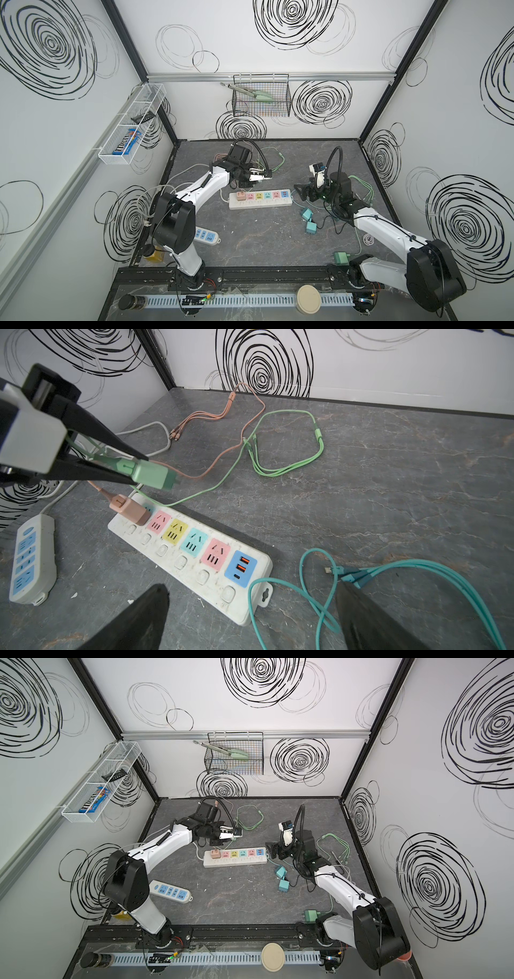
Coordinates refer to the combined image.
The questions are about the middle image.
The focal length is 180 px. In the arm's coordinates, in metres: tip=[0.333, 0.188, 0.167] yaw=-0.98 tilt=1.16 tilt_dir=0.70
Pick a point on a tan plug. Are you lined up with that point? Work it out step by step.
Tan plug: pixel (129, 509)
Spot straight below the gripper: (280, 619)
Offset right in the image ~ -0.215 m
Offset up in the image ~ 0.133 m
Image right, in the arm's axes = (cos(yaw), sin(yaw)) = (cos(-0.98), sin(-0.98)) = (0.557, -0.830)
Image up, in the arm's axes = (-sin(yaw), cos(yaw)) = (0.830, 0.557)
Move = offset right * image right + offset up * image up = -0.215 * (0.557, -0.830) + 0.133 * (0.830, 0.557) = (-0.009, 0.253) m
Goal = tip + move = (0.333, 0.188) + (-0.009, 0.253) = (0.324, 0.441) m
Length of the move = sqrt((-0.009)**2 + 0.253**2) = 0.253 m
Lined up (within 0.02 m)? 0.253 >= 0.02, so no
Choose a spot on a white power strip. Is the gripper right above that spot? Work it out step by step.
White power strip: pixel (191, 570)
Spot straight below the gripper: (280, 619)
Offset right in the image ~ -0.112 m
Offset up in the image ~ 0.052 m
Image right, in the arm's axes = (cos(yaw), sin(yaw)) = (cos(-0.98), sin(-0.98)) = (0.557, -0.830)
Image up, in the arm's axes = (-sin(yaw), cos(yaw)) = (0.830, 0.557)
Move = offset right * image right + offset up * image up = -0.112 * (0.557, -0.830) + 0.052 * (0.830, 0.557) = (-0.019, 0.122) m
Goal = tip + move = (0.333, 0.188) + (-0.019, 0.122) = (0.314, 0.310) m
Length of the move = sqrt((-0.019)**2 + 0.122**2) = 0.123 m
Lined up (within 0.02 m)? 0.123 >= 0.02, so no
